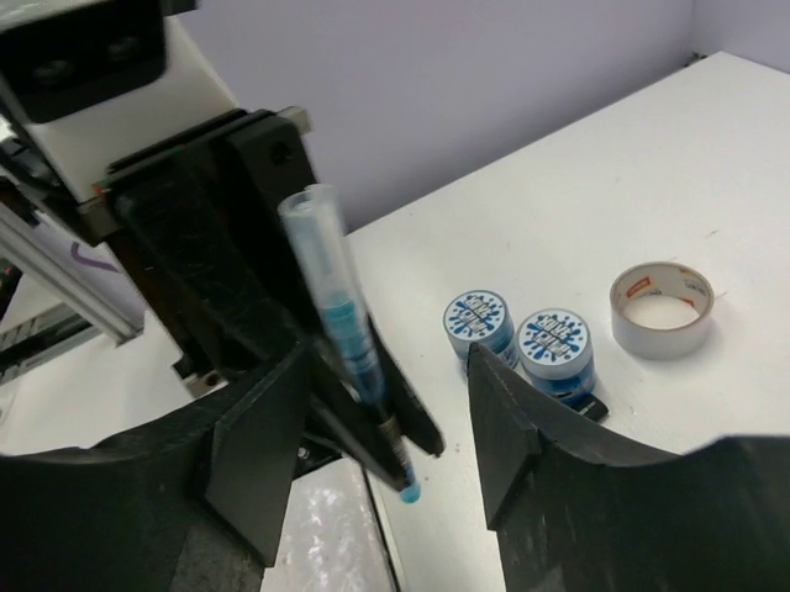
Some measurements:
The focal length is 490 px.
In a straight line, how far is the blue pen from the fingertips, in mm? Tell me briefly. Distance from the fingertips to the blue pen: 56 millimeters.
